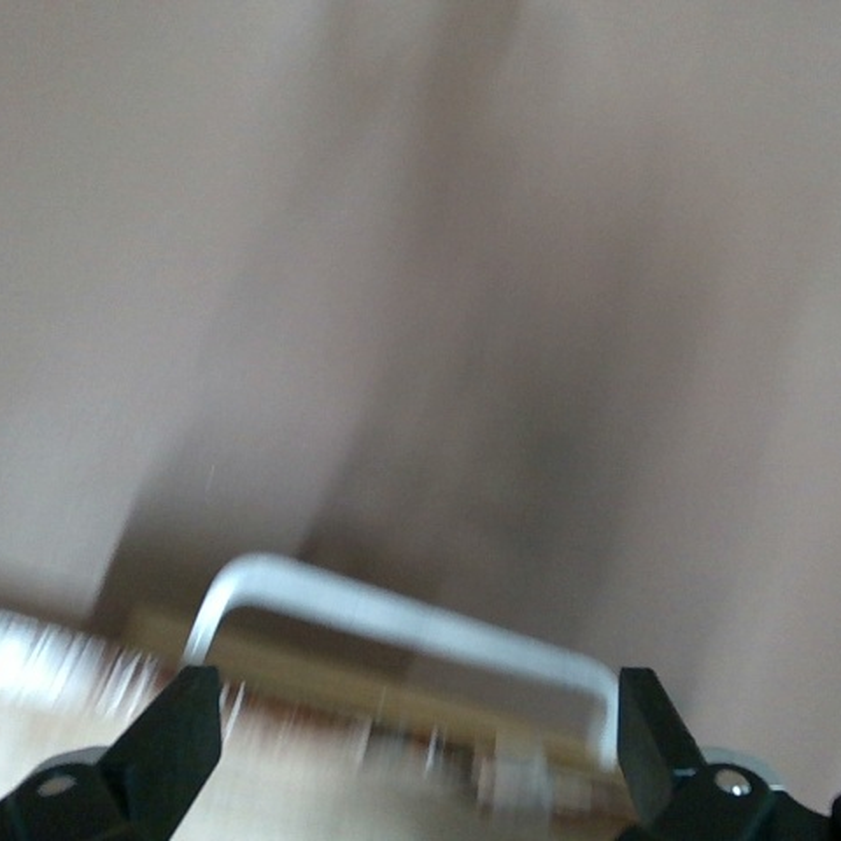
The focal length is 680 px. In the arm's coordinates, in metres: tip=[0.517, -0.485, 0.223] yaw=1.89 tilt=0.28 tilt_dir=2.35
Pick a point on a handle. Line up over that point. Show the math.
Handle: at (424, 633)
Where the gripper would land: (345, 551)
Gap right in the image ≈ 0.046 m
Gap up in the image ≈ -0.051 m
Image right, in the arm's axes = (cos(yaw), sin(yaw)) = (cos(1.89), sin(1.89)) = (-0.314, 0.949)
Image up, in the arm's axes = (-sin(yaw), cos(yaw)) = (-0.949, -0.314)
Move = gap right · image right + gap up · image up = 0.046 · (-0.314, 0.949) + (-0.051) · (-0.949, -0.314) = (0.034, 0.060) m
Goal = tip + move = (0.517, -0.485) + (0.034, 0.060) = (0.551, -0.425) m
Length of the move = √(0.034² + 0.060²) = 0.069 m
Lined up before the move (within 0.02 m)? 0.069 ≥ 0.02, so no
